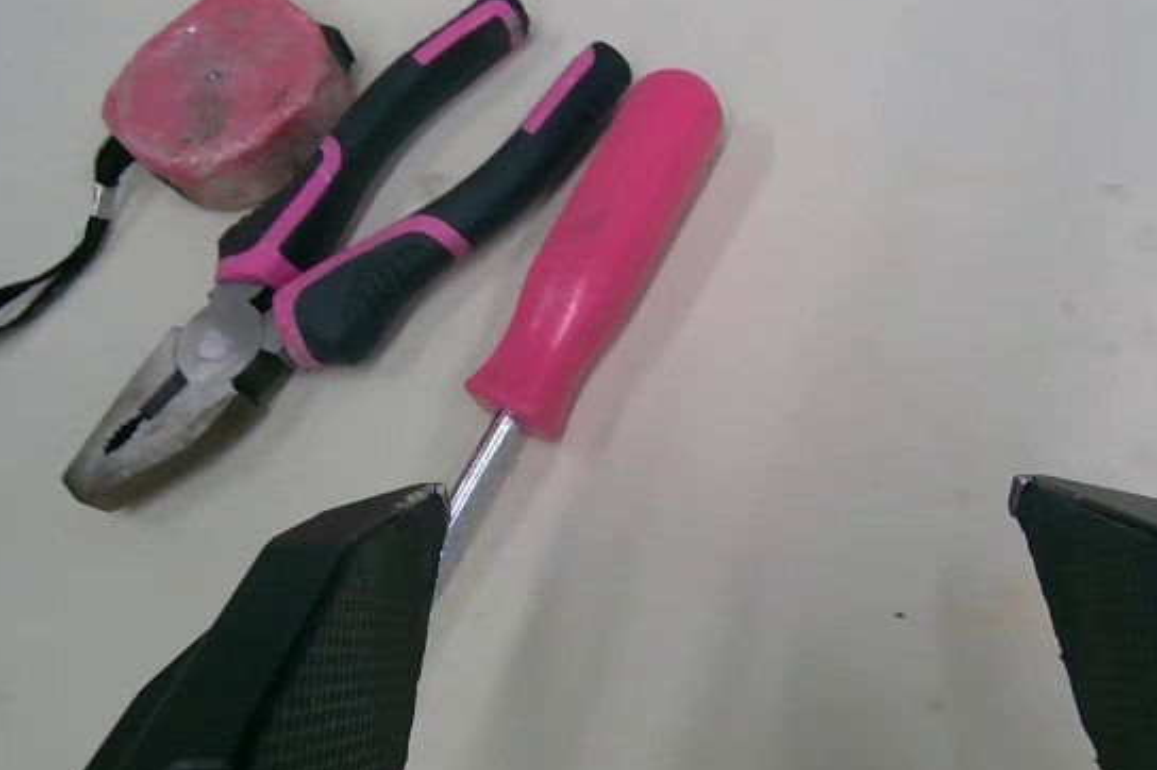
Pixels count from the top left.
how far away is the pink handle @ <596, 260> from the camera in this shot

16.2 cm

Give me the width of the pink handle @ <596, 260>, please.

2.1 cm

